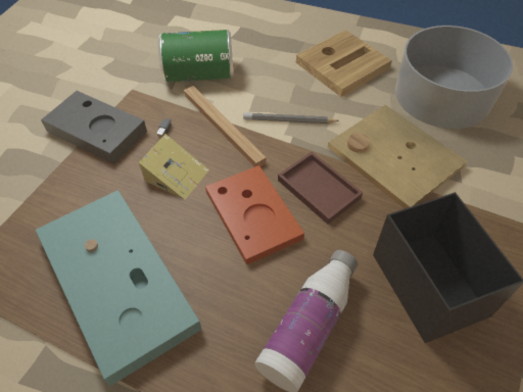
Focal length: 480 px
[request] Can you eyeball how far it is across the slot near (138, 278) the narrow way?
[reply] about 1.5 centimeters
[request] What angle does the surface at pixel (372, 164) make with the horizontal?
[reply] about 0°
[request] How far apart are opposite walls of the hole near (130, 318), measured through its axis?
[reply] about 2.5 centimeters
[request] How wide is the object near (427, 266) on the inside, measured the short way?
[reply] about 8.1 centimeters
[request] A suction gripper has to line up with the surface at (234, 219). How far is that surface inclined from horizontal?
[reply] about 0°
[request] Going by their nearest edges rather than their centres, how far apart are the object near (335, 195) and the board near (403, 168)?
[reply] about 3.0 centimeters
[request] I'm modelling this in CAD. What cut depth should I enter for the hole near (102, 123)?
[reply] about 0.7 centimeters
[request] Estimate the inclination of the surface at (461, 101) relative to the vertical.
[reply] about 2°
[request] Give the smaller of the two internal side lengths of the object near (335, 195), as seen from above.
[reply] about 5.5 centimeters
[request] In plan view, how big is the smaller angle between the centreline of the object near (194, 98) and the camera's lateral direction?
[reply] about 53°
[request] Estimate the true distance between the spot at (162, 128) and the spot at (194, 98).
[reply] about 7.3 centimeters
